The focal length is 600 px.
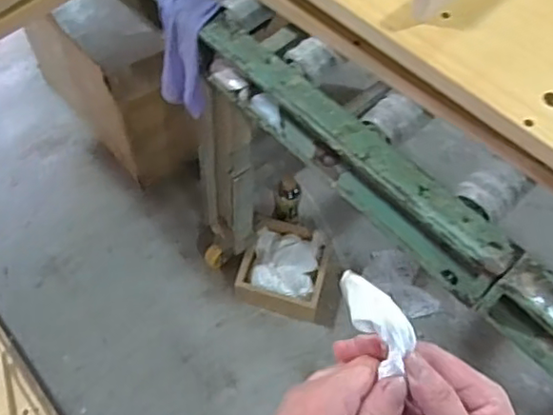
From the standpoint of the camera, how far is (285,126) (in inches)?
35.07

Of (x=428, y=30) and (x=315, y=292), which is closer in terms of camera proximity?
(x=428, y=30)

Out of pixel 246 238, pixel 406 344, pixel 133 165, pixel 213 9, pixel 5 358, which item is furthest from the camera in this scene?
pixel 133 165

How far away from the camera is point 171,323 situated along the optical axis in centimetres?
140.9

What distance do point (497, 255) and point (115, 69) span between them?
83.2 cm

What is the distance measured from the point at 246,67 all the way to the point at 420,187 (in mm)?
285

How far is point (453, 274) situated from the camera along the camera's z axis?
782 mm

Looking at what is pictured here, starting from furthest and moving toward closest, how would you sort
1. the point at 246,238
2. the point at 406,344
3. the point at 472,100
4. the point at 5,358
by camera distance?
the point at 246,238 > the point at 5,358 > the point at 472,100 > the point at 406,344

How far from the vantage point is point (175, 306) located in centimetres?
142.3

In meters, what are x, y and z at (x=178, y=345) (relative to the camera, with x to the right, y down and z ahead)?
(-0.226, 0.311, 1.390)

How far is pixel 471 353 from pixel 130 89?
36.78 inches

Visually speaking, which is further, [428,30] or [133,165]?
[133,165]

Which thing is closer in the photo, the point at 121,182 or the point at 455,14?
the point at 455,14

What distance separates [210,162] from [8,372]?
555 mm

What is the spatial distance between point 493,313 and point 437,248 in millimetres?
96

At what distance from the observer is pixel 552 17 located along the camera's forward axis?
72.1cm

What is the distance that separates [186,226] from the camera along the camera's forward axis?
1498 millimetres

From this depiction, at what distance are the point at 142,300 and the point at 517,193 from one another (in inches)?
37.20

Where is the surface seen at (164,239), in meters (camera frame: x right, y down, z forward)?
(-0.285, 0.079, 1.514)

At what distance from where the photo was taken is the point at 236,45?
84.3cm

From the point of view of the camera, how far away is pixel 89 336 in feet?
4.546

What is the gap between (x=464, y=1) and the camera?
719 mm

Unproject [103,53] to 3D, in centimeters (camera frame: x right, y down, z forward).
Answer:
(-38.2, -33.9, 127.8)
